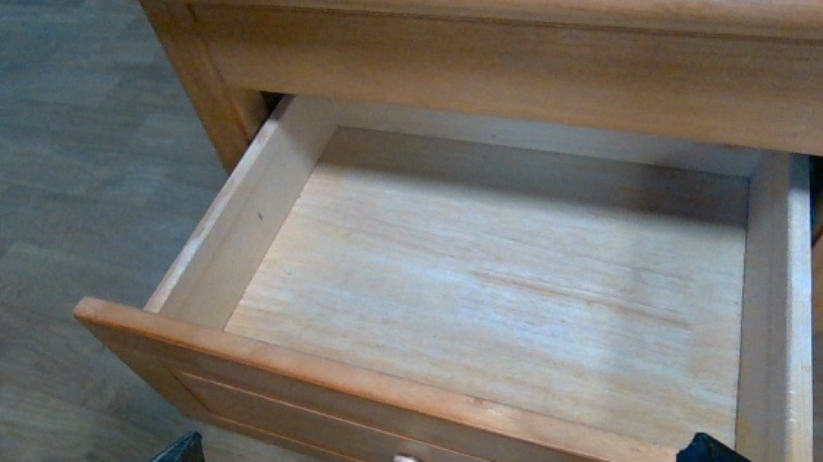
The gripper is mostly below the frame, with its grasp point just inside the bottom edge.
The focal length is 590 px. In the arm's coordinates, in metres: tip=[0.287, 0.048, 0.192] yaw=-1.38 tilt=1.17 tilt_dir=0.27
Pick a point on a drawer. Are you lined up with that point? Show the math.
Drawer: at (357, 383)
Going straight down, the gripper lands: below the image
Gap right in the image: about -0.042 m
Gap up in the image: about 0.090 m
Image right, in the arm's axes = (cos(yaw), sin(yaw)) = (cos(-1.38), sin(-1.38)) = (0.190, -0.982)
Image up, in the arm's axes = (-sin(yaw), cos(yaw)) = (0.982, 0.190)
Move = gap right * image right + gap up * image up = -0.042 * (0.190, -0.982) + 0.090 * (0.982, 0.190) = (0.080, 0.058) m
New position = tip + move = (0.287, 0.048) + (0.080, 0.058) = (0.367, 0.106) m
Distance to move = sqrt(0.080^2 + 0.058^2) = 0.099 m
Lined up (within 0.02 m)? 0.099 >= 0.02, so no
